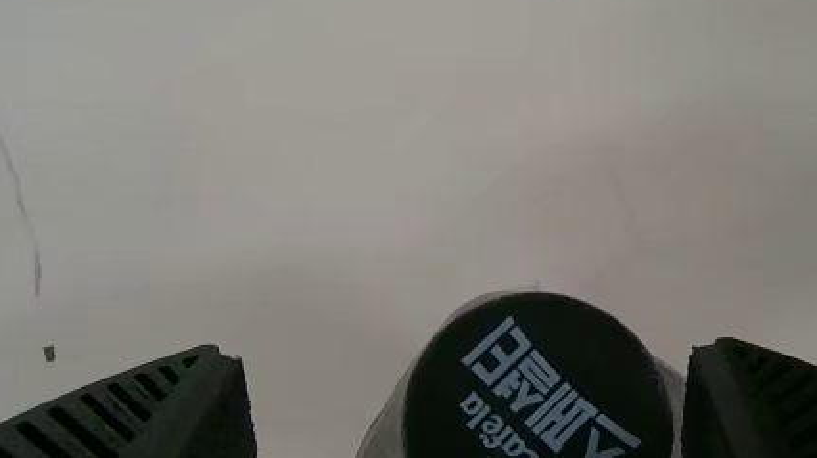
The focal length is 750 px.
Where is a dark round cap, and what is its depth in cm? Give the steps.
Pixel: (537, 409)
Opposite edges: (403, 426), (672, 426)
Size in pixels = 672 − 403 = 269 px
Actual size ≈ 3.9 cm
Distance from the camera = focal length × actual size / size in pixels = 750 × 3.9 / 269 = 10.9 cm
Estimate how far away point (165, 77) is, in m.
0.326
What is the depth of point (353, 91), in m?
0.323
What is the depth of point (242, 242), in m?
0.299
